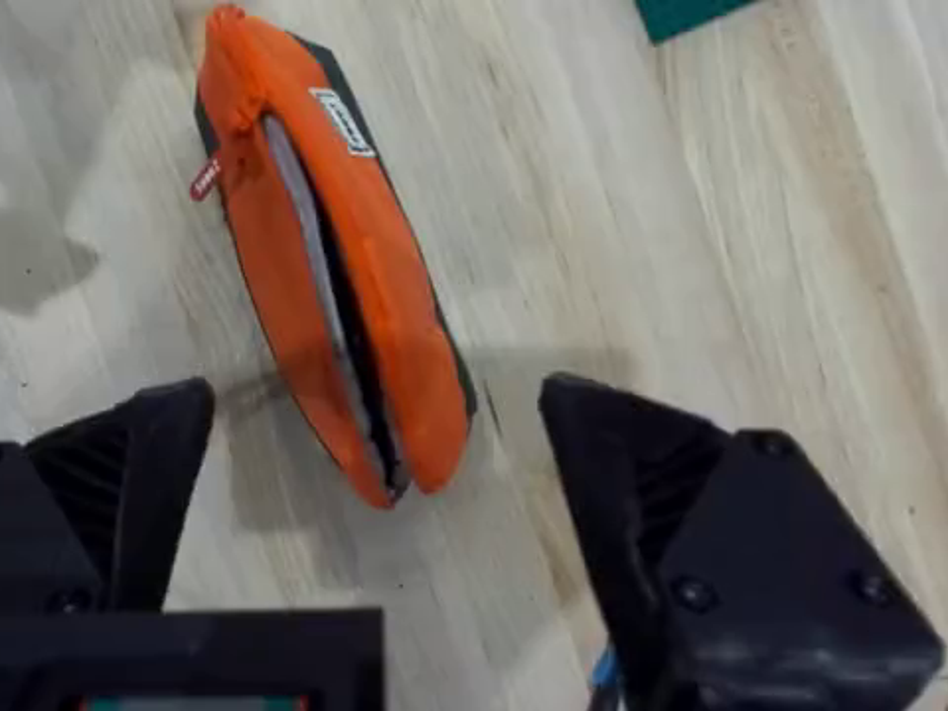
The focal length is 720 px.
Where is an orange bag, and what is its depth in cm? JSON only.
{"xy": [374, 374], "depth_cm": 28.5}
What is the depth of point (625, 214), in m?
0.376
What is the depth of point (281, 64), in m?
0.294
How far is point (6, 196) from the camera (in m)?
0.371
